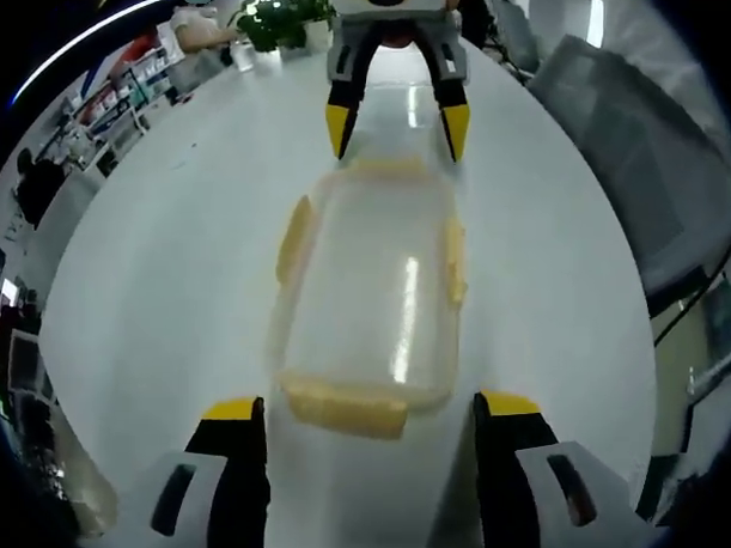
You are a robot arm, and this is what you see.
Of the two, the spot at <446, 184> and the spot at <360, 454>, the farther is the spot at <446, 184>.
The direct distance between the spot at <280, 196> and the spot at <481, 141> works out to 8.3 inches.
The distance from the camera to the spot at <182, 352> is 6.0 inches.
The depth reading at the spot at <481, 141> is 8.8 inches.
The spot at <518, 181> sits 7.6 inches from the camera.
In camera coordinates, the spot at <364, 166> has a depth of 8.5 inches.
